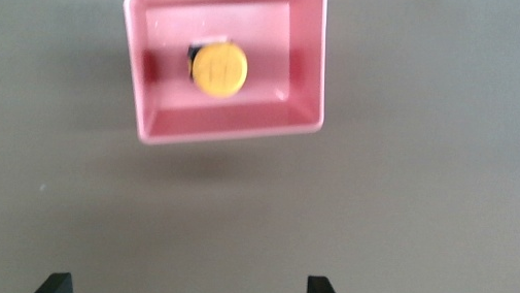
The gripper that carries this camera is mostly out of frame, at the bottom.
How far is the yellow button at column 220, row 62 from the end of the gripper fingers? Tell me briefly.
About 16 cm.
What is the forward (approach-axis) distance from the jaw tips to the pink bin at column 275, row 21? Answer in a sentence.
The pink bin at column 275, row 21 is 20 cm ahead.
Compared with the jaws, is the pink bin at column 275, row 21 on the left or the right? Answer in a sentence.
I'm going with right.
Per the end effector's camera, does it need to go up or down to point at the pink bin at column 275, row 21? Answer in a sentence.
Nudge it up.
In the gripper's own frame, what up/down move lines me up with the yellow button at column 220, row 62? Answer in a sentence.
You'd move 10 cm up.
